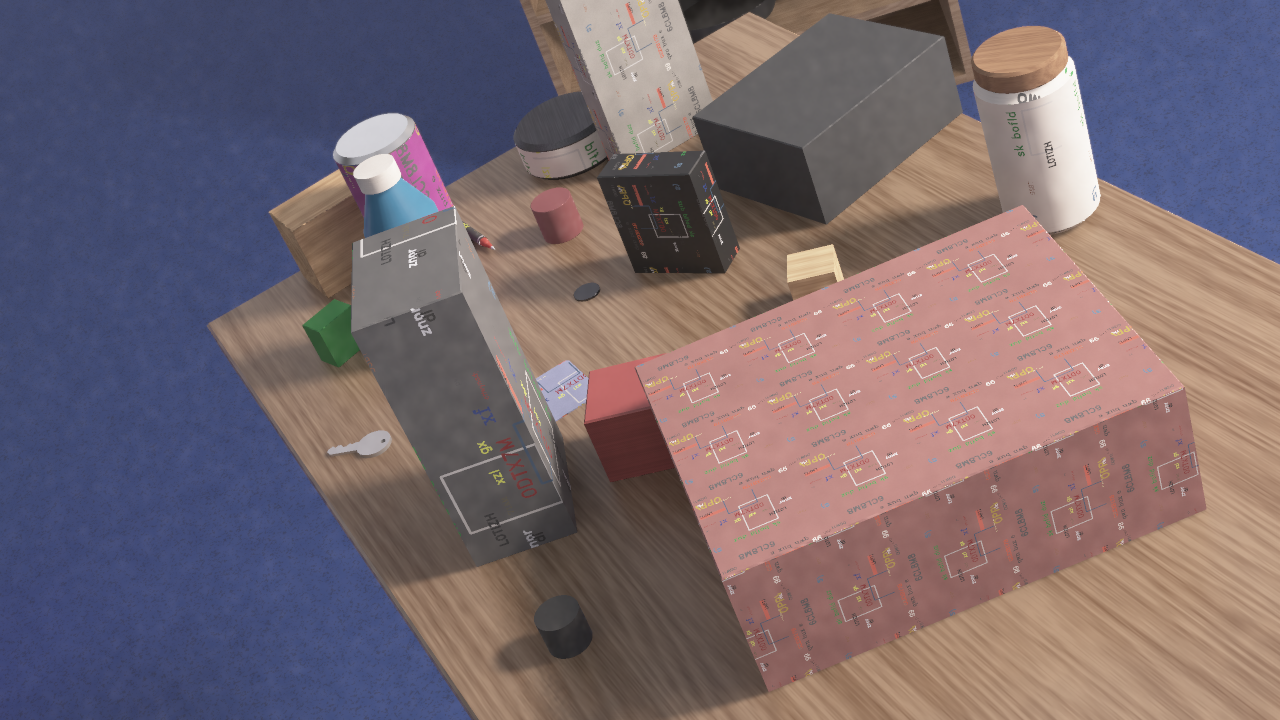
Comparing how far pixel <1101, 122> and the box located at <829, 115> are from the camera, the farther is pixel <1101, 122>.
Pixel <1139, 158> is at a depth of 2.67 m.
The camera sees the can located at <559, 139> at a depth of 1.37 m.
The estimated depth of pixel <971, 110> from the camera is 2.94 m.
